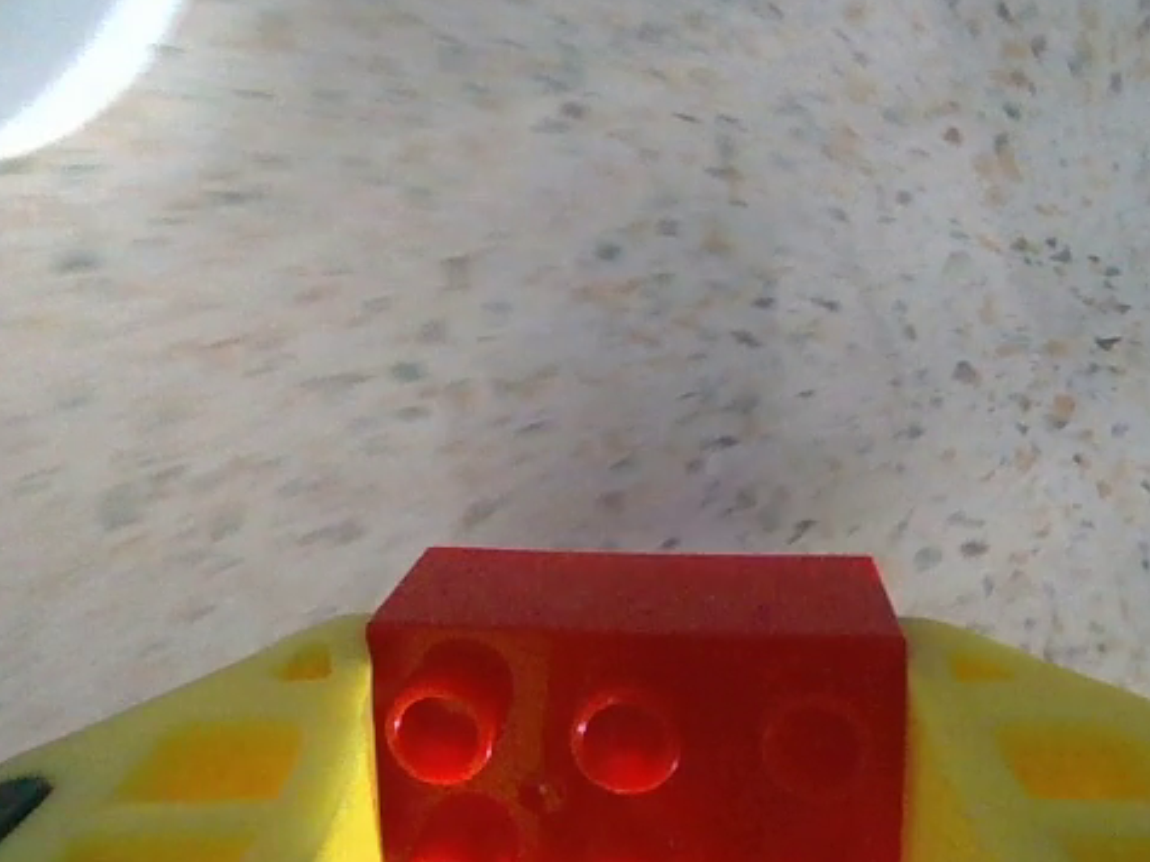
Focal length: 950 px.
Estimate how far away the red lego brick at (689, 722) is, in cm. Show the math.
Actual span ≈ 3.9 cm
Edge pixels: (376, 722), (904, 722)
Apparent span = 904 − 376 = 528 px
Distance from the camera = focal length × actual span ÷ apparent span = 950 × 3.9 ÷ 528 = 7.0 cm
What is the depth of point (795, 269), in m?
0.13
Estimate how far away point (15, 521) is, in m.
0.14
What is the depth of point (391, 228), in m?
0.13
